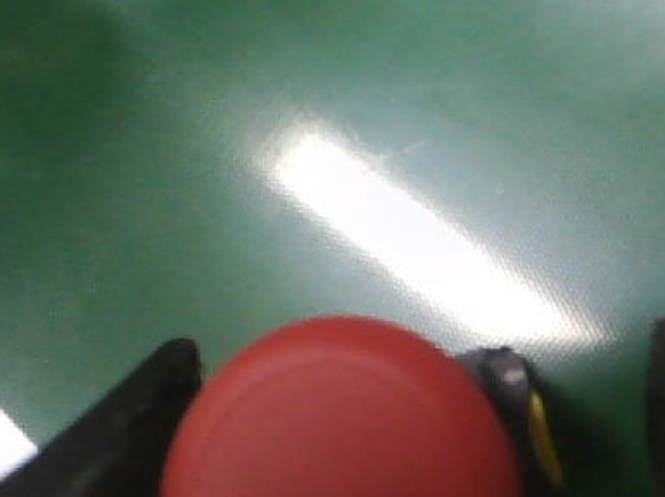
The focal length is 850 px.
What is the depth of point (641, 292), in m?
0.158
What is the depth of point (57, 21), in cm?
19.5
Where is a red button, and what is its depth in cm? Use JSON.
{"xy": [342, 466], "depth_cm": 8.5}
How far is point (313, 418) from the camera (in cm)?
8.6
